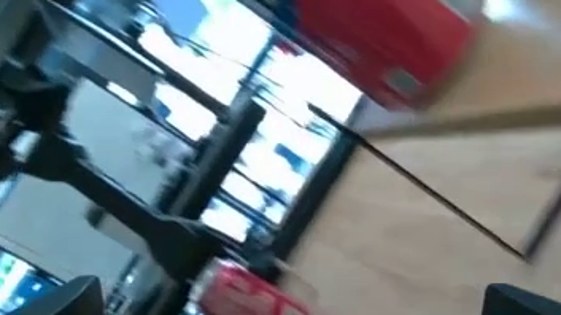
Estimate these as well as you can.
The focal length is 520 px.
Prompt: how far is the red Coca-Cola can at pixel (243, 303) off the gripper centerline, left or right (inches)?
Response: left: 1.0 in

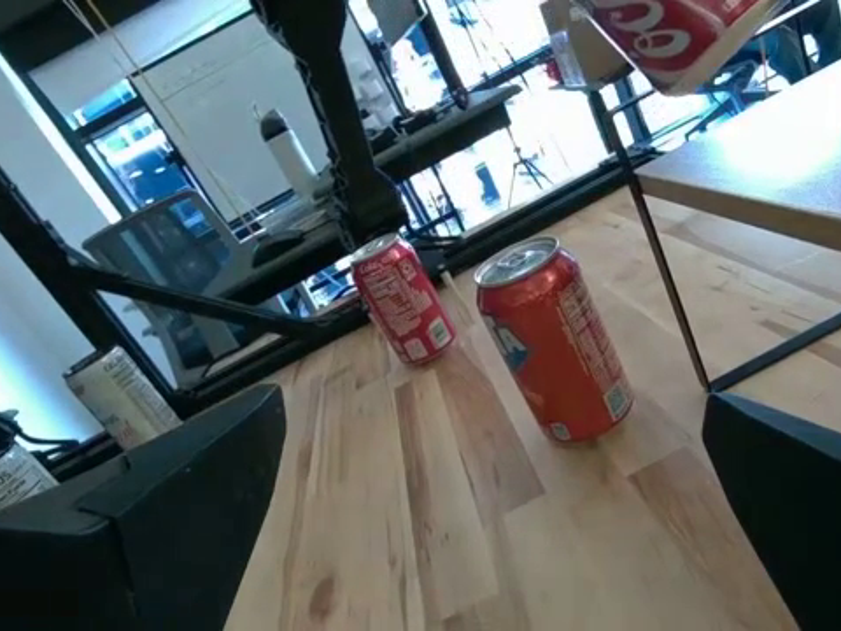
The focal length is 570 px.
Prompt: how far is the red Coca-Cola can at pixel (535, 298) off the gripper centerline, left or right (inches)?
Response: right: 1.3 in

